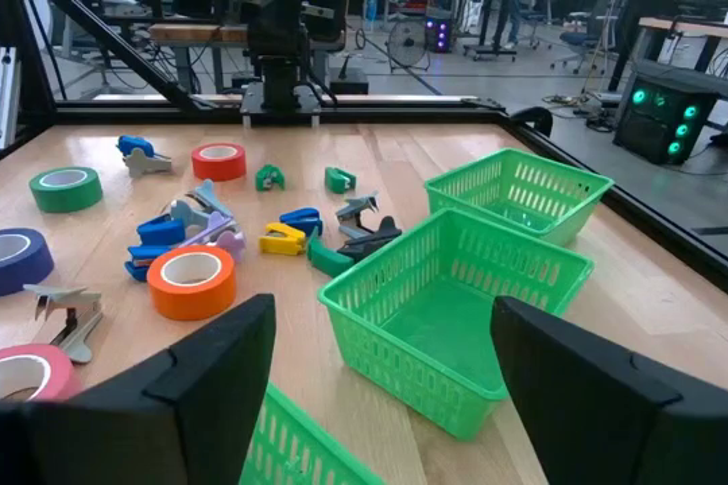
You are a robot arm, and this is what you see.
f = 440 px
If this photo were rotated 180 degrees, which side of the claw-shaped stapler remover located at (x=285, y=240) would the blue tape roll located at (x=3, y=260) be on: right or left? right
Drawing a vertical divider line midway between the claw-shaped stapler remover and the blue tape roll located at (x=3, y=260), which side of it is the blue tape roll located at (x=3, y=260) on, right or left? left
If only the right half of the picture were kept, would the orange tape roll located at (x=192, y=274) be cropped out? yes
